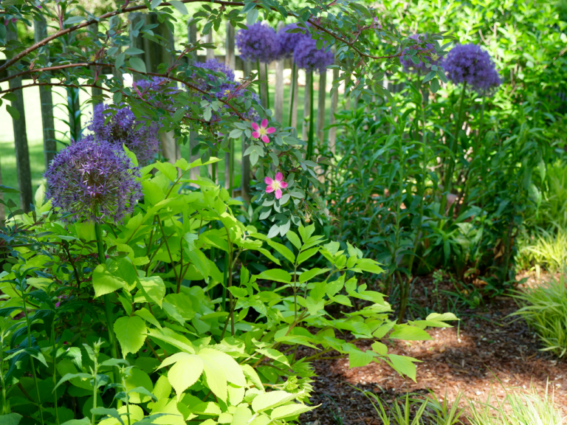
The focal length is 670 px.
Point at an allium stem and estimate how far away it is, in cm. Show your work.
Pixel: (106, 296)
Endpoints: (97, 223), (114, 357)
Apparent size = sqrt((114 - 97)**2 + (357 - 223)**2) = 135 px
Real size ~ 20.3 cm
Distance = focal length * real size / apparent size = 670 * 20.3 / 135 = 100.7 cm
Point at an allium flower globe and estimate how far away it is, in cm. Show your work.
Pixel: (93, 181)
Endpoints: (47, 170), (141, 195)
Apparent size = sqrt((141 - 47)**2 + (195 - 170)**2) = 97 px
Real size ~ 14.2 cm
Distance = focal length * real size / apparent size = 670 * 14.2 / 97 = 98.1 cm
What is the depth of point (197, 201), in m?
1.143
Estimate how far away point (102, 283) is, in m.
0.958
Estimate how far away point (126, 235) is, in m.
1.074
